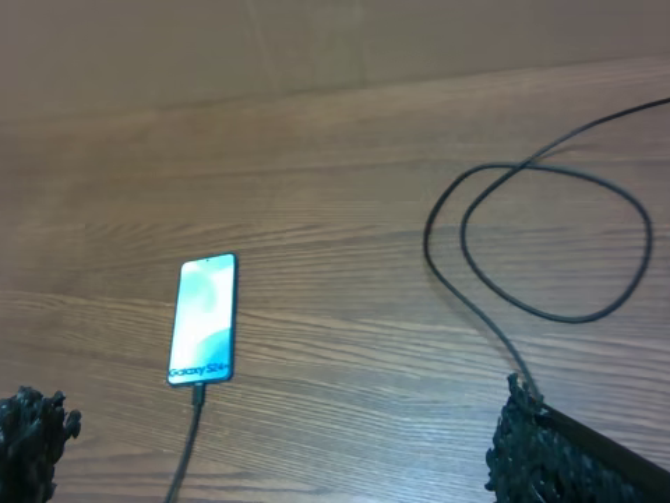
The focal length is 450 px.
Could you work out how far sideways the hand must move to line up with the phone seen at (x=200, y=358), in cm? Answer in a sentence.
The side offset from the fingertips to the phone seen at (x=200, y=358) works out to 9.2 cm left.
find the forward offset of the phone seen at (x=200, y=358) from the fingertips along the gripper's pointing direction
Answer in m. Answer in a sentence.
Looking down the gripper's axis, the fingertips are behind the phone seen at (x=200, y=358) by 0.332 m.
